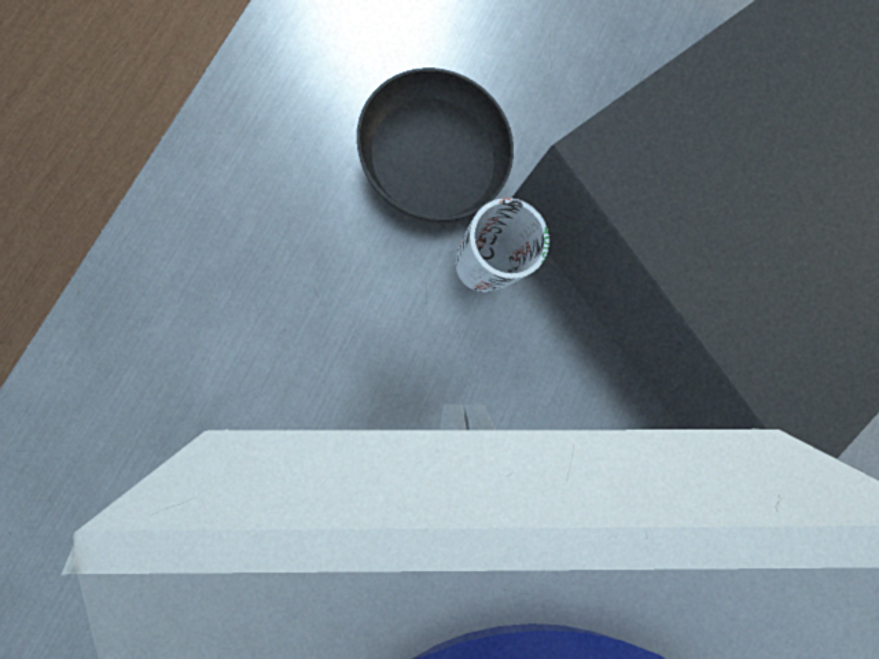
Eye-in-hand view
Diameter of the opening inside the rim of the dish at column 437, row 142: 0.08m
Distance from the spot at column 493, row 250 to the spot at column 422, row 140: 0.08m
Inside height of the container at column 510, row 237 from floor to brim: 0.04m
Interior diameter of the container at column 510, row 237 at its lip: 0.03m
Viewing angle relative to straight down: 9 degrees
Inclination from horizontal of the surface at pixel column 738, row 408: 89 degrees
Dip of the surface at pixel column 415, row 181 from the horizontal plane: 0 degrees
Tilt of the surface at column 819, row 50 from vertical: 90 degrees
